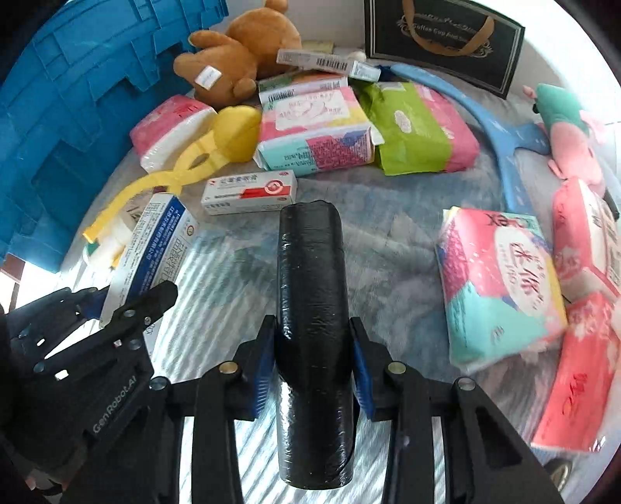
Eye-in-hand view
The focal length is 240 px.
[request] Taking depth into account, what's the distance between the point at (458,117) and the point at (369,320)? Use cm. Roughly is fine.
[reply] 22 cm
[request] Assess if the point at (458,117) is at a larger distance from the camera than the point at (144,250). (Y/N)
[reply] Y
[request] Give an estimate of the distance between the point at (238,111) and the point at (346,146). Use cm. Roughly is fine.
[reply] 10 cm
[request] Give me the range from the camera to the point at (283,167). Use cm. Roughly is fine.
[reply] 17 cm
